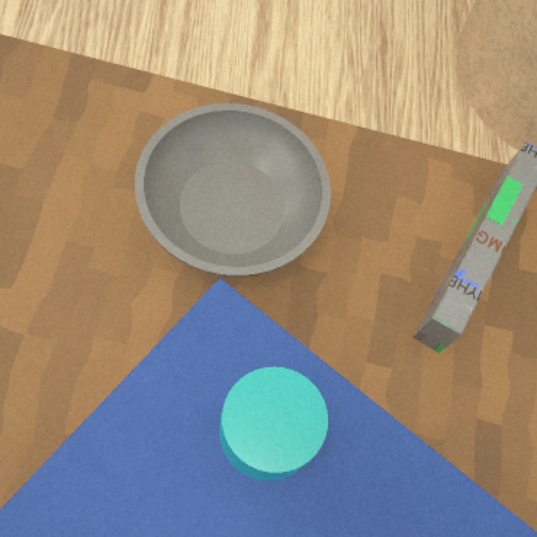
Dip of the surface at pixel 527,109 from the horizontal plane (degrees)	88
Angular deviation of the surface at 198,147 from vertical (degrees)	47
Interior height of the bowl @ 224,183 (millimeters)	19
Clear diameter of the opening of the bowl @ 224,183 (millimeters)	80
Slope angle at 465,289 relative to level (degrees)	0
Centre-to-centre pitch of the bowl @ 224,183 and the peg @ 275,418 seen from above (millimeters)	114
